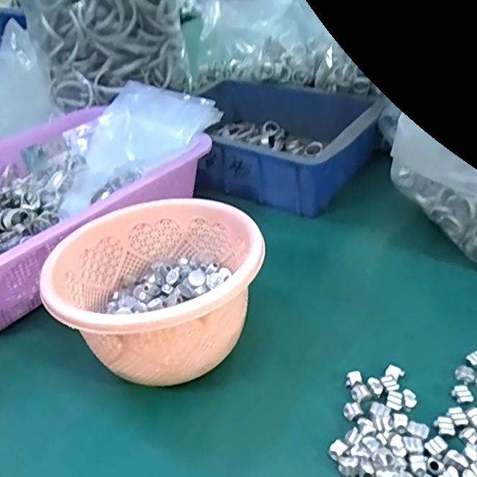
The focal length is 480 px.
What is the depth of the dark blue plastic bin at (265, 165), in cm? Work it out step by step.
Opposite edges: (202, 93), (378, 118)
Physical size ≈ 21.9 cm
Apparent size = √((378 − 202)² + (118 − 93)²) = 178 px
Distance = focal length × physical size / apparent size = 480 × 21.9 / 178 = 59.1 cm
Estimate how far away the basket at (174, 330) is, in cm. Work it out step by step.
Opposite edges: (41, 269), (260, 269)
Physical size ≈ 16.2 cm
Apparent size = 260 − 41 = 219 px
Distance = focal length × physical size / apparent size = 480 × 16.2 / 219 = 35.5 cm
